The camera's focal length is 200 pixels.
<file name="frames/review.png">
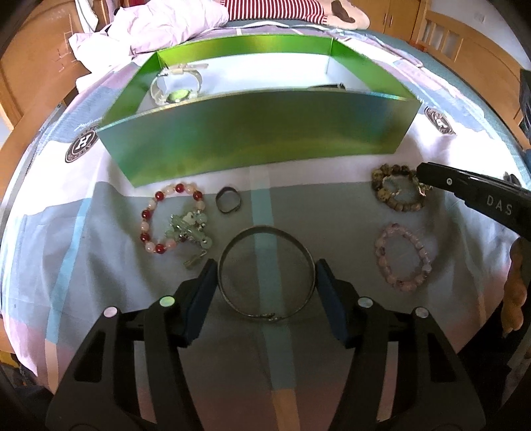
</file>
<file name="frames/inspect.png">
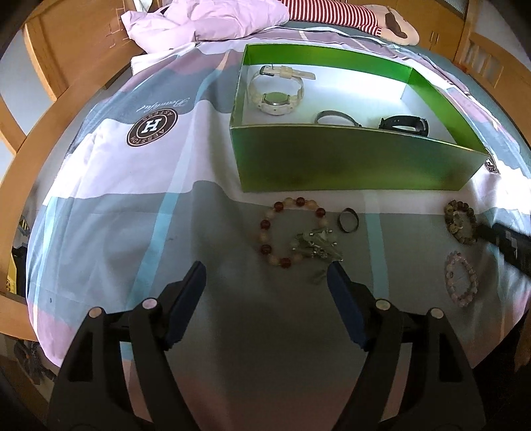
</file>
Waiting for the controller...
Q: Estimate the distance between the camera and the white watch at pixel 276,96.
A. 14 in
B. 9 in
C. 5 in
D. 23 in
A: B.
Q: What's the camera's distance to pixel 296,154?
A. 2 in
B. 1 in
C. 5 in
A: C.
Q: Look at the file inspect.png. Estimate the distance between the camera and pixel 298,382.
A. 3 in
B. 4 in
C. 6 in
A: B.
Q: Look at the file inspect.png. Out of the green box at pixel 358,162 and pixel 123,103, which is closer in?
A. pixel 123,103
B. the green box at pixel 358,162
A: B.
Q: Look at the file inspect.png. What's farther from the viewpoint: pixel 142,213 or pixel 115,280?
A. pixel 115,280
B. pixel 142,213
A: B.
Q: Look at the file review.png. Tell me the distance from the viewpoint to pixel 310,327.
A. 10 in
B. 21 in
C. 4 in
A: C.
